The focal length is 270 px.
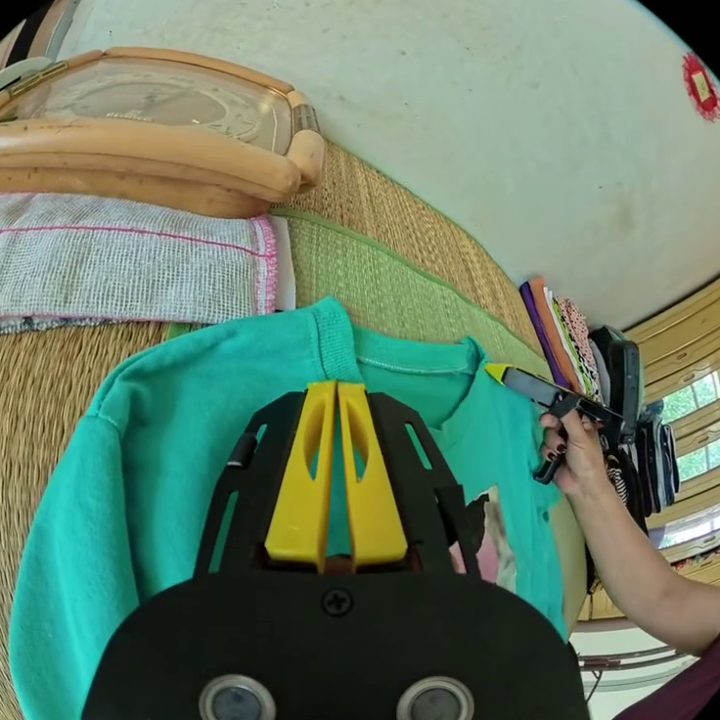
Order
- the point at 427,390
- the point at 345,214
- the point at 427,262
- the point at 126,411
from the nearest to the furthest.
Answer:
1. the point at 126,411
2. the point at 427,390
3. the point at 345,214
4. the point at 427,262

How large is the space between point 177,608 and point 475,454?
370 millimetres

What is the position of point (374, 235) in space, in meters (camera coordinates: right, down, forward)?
(0.025, -0.203, 0.427)

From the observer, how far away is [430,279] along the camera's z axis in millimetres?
488

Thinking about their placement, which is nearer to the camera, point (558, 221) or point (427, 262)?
point (427, 262)

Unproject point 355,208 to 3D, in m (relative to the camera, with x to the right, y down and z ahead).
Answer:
(-0.004, -0.256, 0.432)

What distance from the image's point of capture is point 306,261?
0.976ft

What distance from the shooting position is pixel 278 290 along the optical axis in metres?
0.231

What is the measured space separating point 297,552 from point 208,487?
11.7 cm

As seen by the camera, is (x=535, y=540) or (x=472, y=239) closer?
(x=535, y=540)

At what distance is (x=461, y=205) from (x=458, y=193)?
0.050 metres

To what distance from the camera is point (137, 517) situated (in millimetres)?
99

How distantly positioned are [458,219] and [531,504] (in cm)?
80.7

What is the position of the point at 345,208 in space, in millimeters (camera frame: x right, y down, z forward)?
(-19, -245, 412)

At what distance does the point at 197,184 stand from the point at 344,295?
193mm

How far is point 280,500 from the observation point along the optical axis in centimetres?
6.7

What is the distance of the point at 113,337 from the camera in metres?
0.144

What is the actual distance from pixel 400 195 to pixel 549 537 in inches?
32.61

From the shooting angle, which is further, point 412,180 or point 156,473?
point 412,180

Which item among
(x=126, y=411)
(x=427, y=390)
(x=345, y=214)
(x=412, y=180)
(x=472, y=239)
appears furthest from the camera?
(x=472, y=239)

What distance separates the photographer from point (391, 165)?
61.4cm

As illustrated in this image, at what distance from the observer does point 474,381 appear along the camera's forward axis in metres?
0.386

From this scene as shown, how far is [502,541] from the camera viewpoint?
30.7 centimetres
